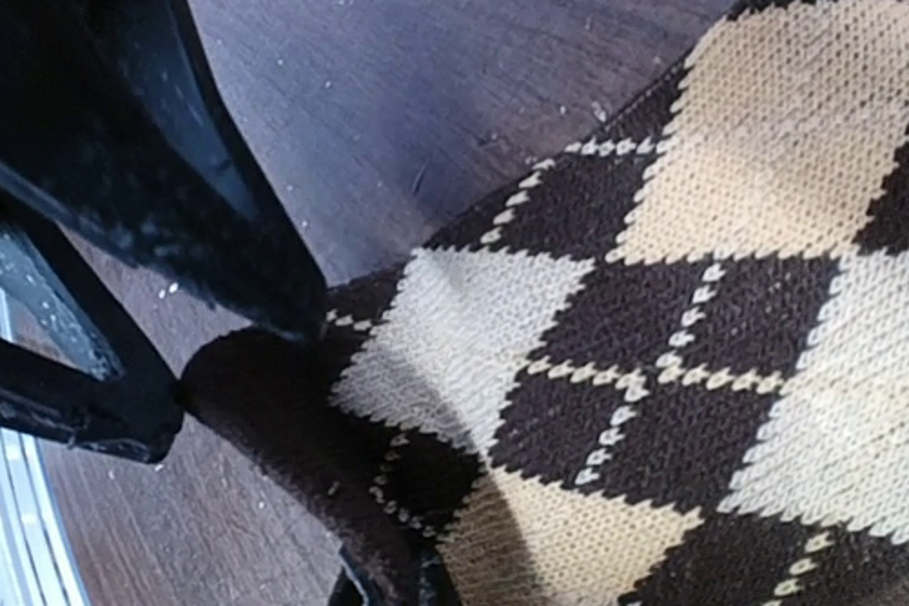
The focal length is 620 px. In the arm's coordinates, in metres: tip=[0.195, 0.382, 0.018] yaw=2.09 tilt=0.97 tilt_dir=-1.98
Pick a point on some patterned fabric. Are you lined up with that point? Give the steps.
Patterned fabric: pixel (654, 390)
Spot straight below the gripper: (398, 571)
Offset right in the image ≈ 0.044 m
Offset up in the image ≈ 0.027 m
Image right, in the arm's axes = (cos(yaw), sin(yaw)) = (cos(2.09), sin(2.09)) = (-0.496, 0.868)
Image up, in the arm's axes = (-sin(yaw), cos(yaw)) = (-0.868, -0.496)
Move = offset right * image right + offset up * image up = 0.044 * (-0.496, 0.868) + 0.027 * (-0.868, -0.496) = (-0.045, 0.025) m
Goal = tip + move = (0.195, 0.382) + (-0.045, 0.025) = (0.150, 0.407) m
Distance to move = sqrt((-0.045)^2 + 0.025^2) = 0.051 m
Lined up (within 0.02 m)? 0.051 >= 0.02, so no
